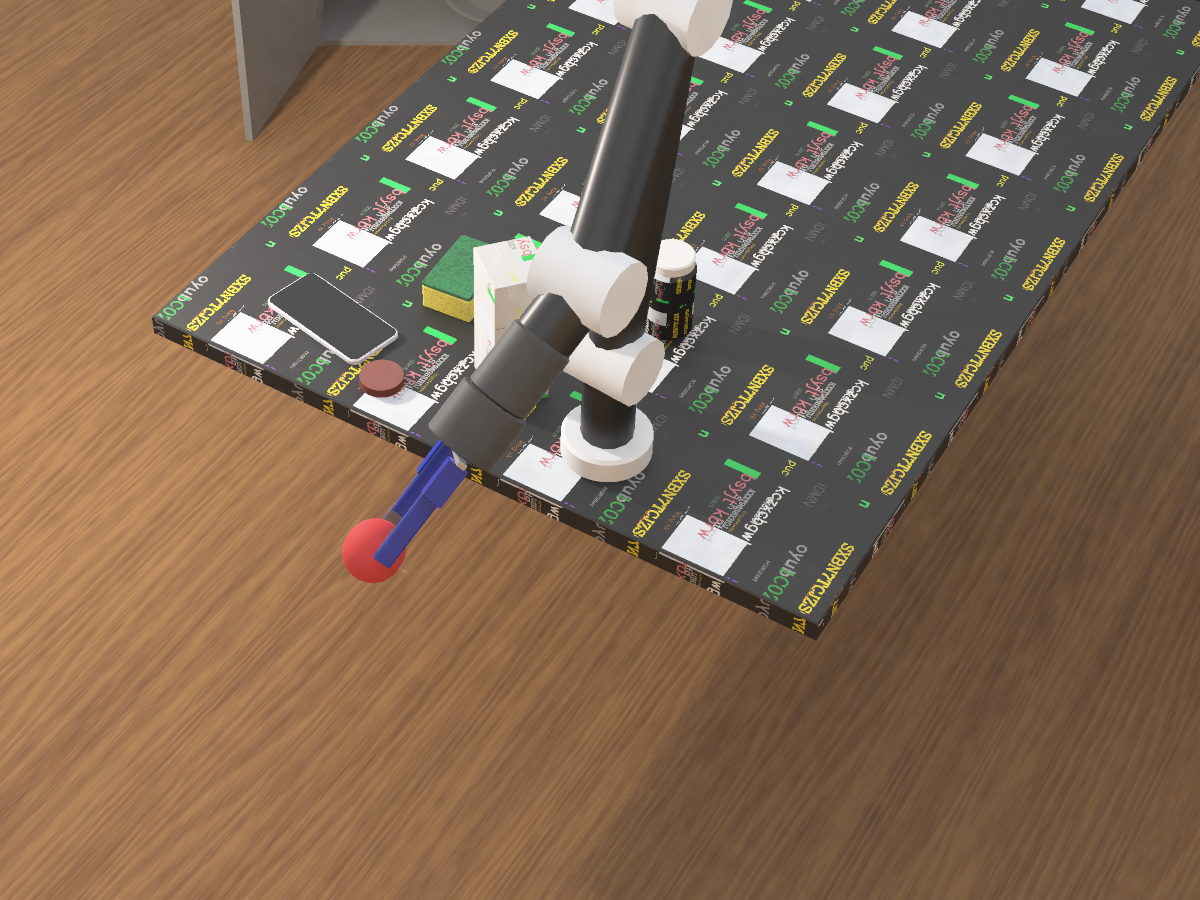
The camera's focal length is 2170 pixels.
Operator: Can you tell if the sponge at pixel <453, 281> is more than 4.7 m away from the camera?
Robot: No
Operator: Estimate how far the jar at pixel <673, 291> lies from the phone at pixel <333, 318> in the physical scene. I need it in m.
Robot: About 0.42 m apart.
Operator: How far does the jar at pixel <673, 291> lie from the point of view of this shot? I need it in m.
Robot: 2.57 m or so.
Operator: What's the depth of the phone at pixel <333, 318> in this frame? I need it in m.
Robot: It's 2.63 m away.
Operator: dist point <376, 449> to the cap at pixel <381, 378>? I need it in m.
Robot: roughly 0.86 m
Operator: Hey, which is nearer the camera, point <181, 278> or point <461, 284>?
Robot: Going with point <461, 284>.
